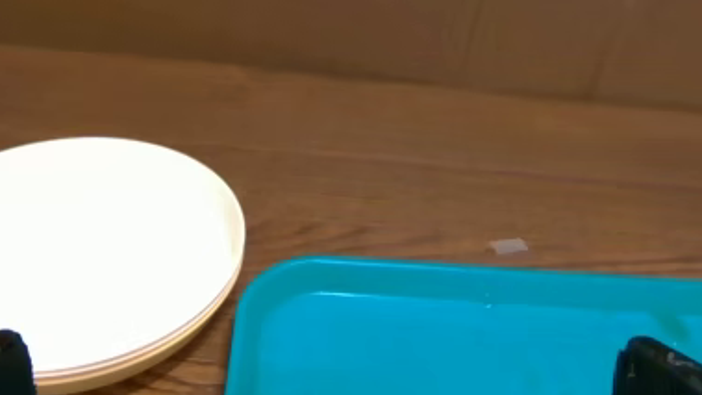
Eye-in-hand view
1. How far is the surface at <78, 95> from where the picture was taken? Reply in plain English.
Its depth is about 0.504 m.
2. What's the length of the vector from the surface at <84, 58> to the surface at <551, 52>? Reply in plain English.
About 0.466 m, straight-line.
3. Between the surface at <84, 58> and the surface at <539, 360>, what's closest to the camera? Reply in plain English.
The surface at <539, 360>, by the look of it.
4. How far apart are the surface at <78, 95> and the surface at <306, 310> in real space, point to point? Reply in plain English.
Somewhere around 0.309 m.
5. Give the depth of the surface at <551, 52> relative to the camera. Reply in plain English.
Approximately 0.612 m.
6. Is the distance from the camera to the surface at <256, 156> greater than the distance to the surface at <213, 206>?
Yes
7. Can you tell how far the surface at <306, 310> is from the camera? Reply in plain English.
That's 0.334 m.
